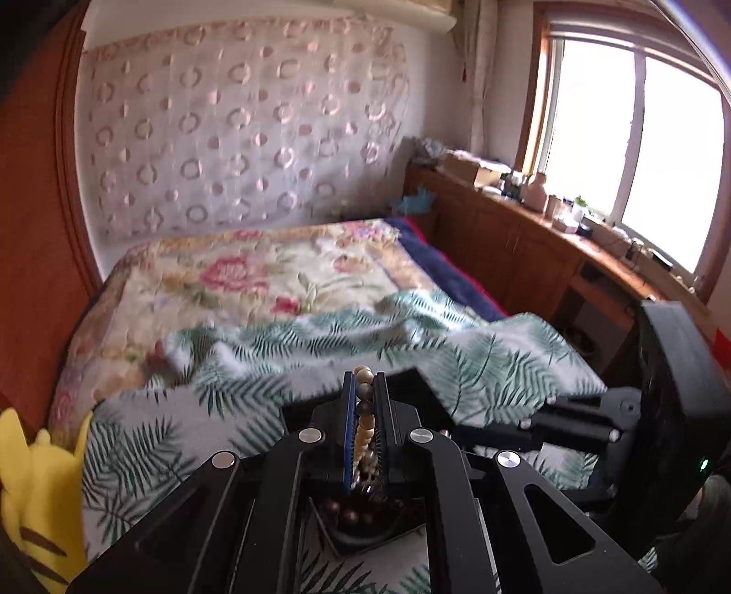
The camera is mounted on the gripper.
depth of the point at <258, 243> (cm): 115
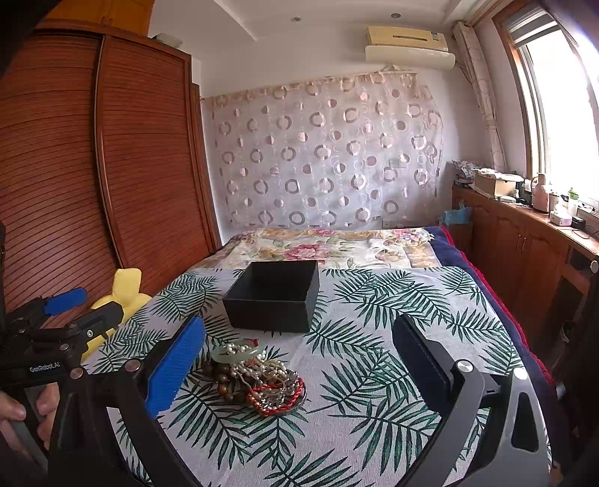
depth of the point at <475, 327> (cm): 25
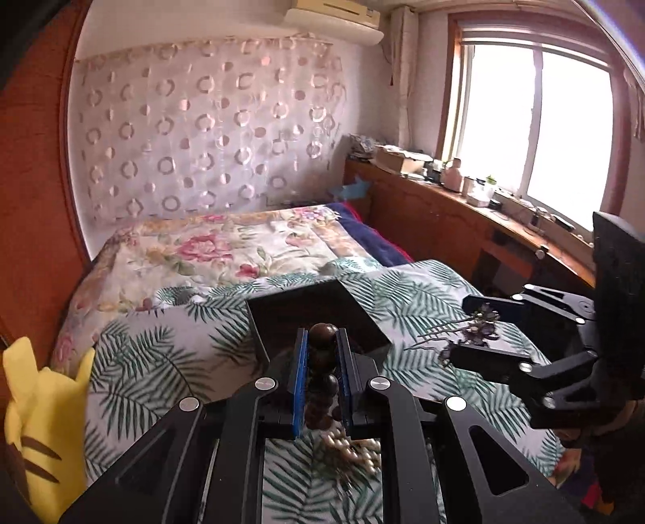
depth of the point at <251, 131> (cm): 170
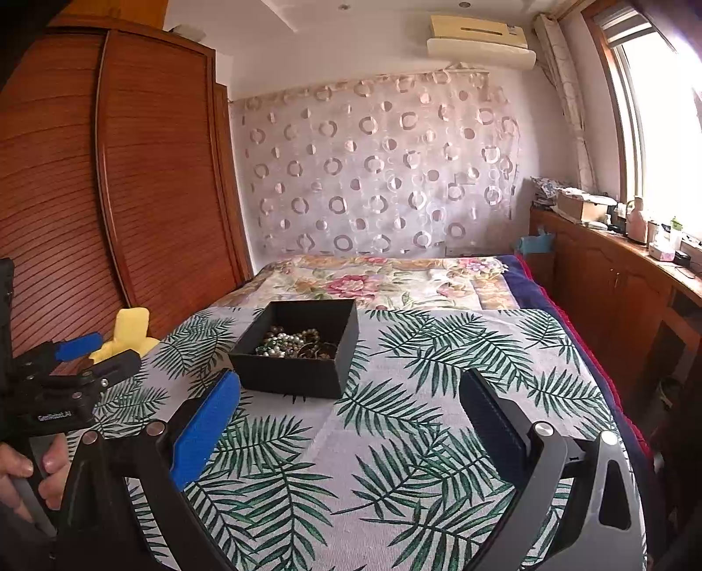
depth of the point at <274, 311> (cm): 39
